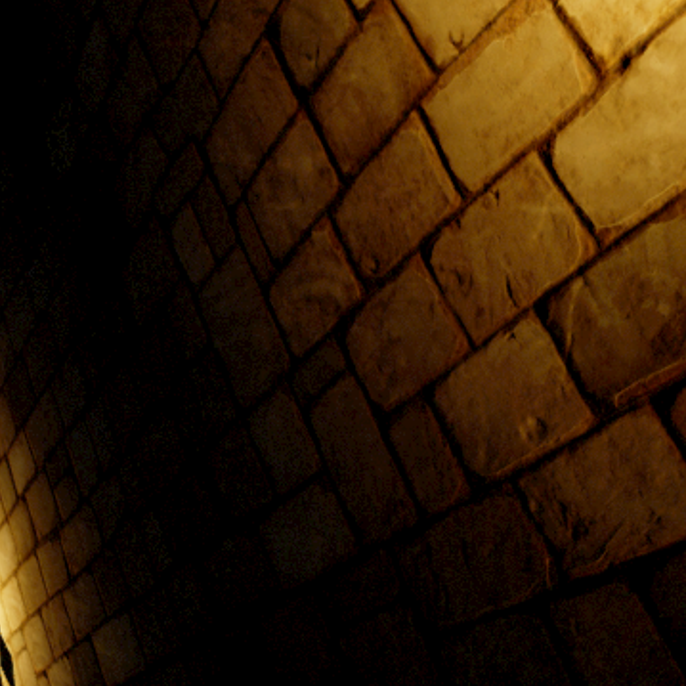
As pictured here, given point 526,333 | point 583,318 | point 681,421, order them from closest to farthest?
point 681,421 < point 583,318 < point 526,333

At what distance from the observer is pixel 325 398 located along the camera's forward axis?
2052mm

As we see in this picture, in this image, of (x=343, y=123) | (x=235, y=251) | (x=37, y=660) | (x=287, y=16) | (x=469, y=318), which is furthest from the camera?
(x=37, y=660)

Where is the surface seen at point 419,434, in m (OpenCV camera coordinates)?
(0.23, 0.28, 1.77)

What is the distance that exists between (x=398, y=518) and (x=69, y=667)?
2.96m

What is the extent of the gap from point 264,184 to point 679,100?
1.38m

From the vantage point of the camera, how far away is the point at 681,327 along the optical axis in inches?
49.0

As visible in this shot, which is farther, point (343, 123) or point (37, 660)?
point (37, 660)

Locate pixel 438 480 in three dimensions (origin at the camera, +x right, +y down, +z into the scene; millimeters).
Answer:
(286, 405, 1732)

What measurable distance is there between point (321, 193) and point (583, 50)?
90 centimetres

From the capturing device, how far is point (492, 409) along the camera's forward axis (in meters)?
1.59

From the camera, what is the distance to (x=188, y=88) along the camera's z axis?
8.36ft

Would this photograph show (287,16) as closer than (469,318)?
No

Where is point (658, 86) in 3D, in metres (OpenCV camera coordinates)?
(0.68, -0.54, 1.27)

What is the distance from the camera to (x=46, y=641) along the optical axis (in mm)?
3954

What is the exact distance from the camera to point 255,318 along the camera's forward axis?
2.32 meters

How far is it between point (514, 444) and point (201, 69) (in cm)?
187

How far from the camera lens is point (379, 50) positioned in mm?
1826

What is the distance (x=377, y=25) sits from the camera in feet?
6.00

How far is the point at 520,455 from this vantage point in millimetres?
1535

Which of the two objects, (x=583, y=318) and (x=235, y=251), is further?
(x=235, y=251)

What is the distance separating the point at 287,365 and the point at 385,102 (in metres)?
0.92

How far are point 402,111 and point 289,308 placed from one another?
2.47 feet
